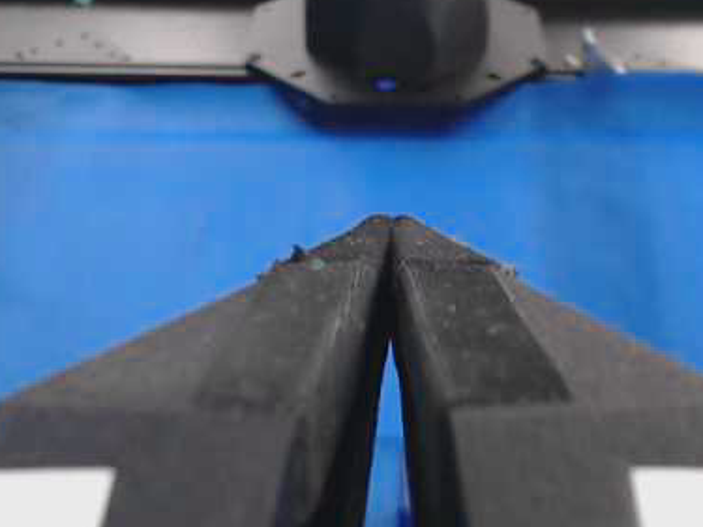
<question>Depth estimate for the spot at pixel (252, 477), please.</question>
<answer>8.8 cm</answer>
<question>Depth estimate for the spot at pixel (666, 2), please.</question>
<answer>93.0 cm</answer>
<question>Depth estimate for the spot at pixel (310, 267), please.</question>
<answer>13.7 cm</answer>
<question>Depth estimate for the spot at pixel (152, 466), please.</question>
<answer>8.4 cm</answer>
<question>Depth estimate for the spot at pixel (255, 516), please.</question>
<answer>8.5 cm</answer>
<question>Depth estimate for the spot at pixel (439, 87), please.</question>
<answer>76.8 cm</answer>
